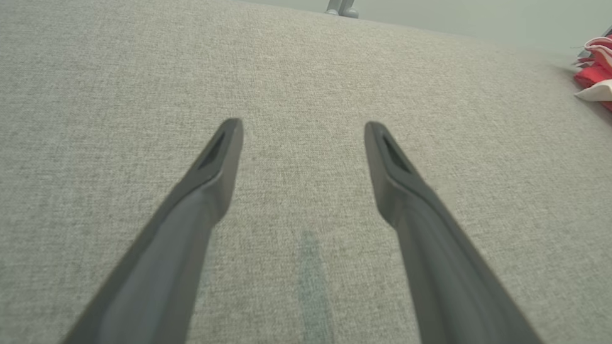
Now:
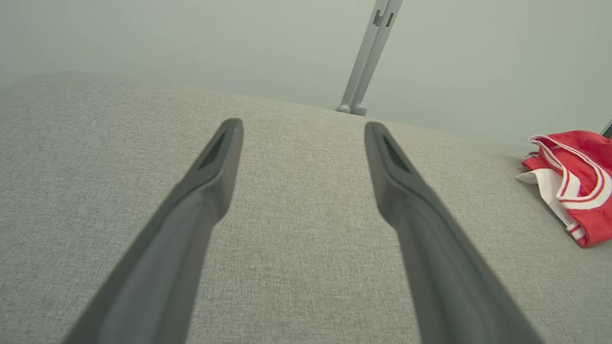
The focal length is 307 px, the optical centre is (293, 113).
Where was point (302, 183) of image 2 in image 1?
[305, 137]
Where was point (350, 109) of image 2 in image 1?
[338, 16]
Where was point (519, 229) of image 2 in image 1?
[609, 172]
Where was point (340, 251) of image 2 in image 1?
[394, 268]
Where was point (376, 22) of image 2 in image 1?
out of view
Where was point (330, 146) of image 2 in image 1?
[338, 66]
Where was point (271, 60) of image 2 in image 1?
out of view
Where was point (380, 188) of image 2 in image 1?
on the gripper
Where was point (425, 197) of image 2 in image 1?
on the gripper
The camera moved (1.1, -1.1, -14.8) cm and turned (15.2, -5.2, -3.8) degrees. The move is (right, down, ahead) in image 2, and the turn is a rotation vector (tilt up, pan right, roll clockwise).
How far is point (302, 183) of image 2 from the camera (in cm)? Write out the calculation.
In image 1: (305, 137)
Lens distortion: small
Without the rotation = (305, 137) rotated by (-15.2, 5.2, 3.8) degrees = (330, 225)
Parallax in y = 225 - 183 = 42 px
Pixels from centre = 225 - 113 = 112 px
Depth = (focal length × move down - pixels from centre × move ahead) / parallax = (307 × (-1.1) - 112 × (-14.8)) / 42 = (-337.7 - (-1657.6)) / 42 = 1319.9 / 42 = 31.4 cm
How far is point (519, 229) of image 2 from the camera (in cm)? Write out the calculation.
In image 1: (609, 172)
Lens distortion: too large to triangulate
Depth ≈ 33.2 cm
